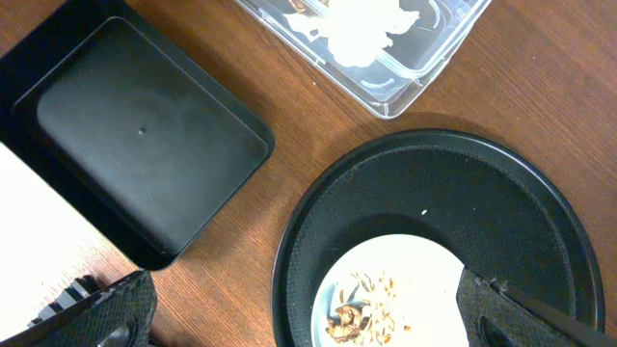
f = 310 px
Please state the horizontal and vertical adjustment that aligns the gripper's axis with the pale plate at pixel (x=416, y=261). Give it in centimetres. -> Move the gripper 12.0 centimetres right and 16.7 centimetres down.
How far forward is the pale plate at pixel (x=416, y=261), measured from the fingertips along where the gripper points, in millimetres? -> Looks like 198 millimetres.
